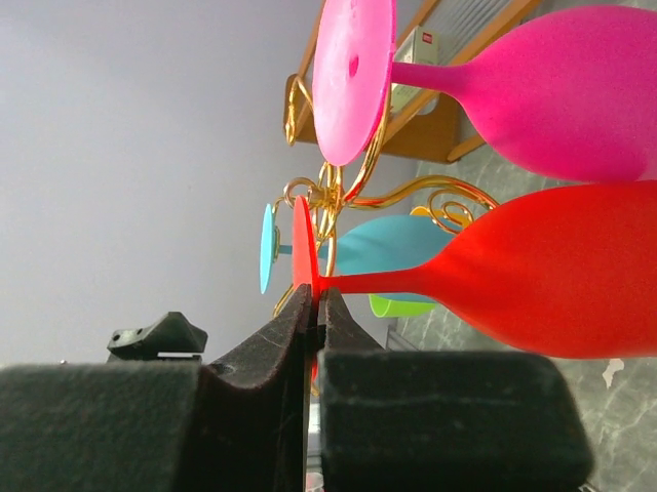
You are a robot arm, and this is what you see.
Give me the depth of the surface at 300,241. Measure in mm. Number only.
169
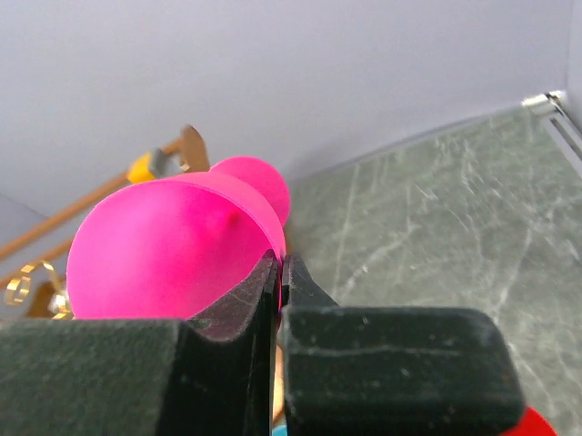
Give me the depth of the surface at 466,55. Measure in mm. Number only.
594
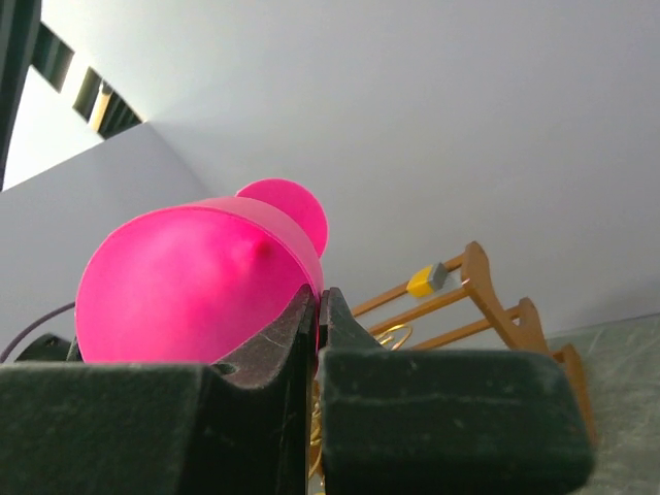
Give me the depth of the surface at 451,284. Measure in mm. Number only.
534
